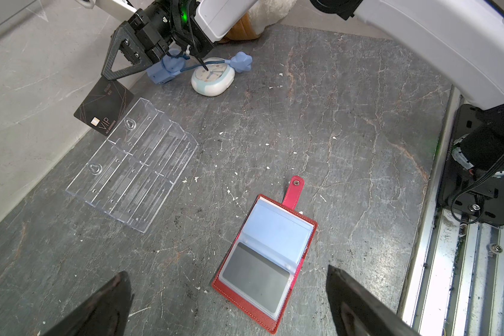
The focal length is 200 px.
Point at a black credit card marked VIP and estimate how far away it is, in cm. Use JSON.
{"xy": [104, 107], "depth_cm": 32.9}
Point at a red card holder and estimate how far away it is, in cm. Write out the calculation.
Position in the image: (301, 217)
Edge pixels: (236, 236), (303, 262)
Apparent size = sqrt((303 - 236)^2 + (262 - 236)^2) = 72 px
Physical size ≈ 10.6 cm
Depth = focal length * physical size / apparent size = 200 * 10.6 / 72 = 29.4 cm
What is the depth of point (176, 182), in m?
0.407
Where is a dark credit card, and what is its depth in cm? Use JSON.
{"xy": [254, 284], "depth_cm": 28.9}
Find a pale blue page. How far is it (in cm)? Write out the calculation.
Position in the image: (277, 228)
Edge pixels: (249, 215), (305, 246)
Apparent size = sqrt((305 - 249)^2 + (246 - 215)^2) = 64 px
Physical size ≈ 9.6 cm
Depth = focal length * physical size / apparent size = 200 * 9.6 / 64 = 30.0 cm
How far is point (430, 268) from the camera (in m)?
0.269
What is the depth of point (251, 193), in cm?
36.5
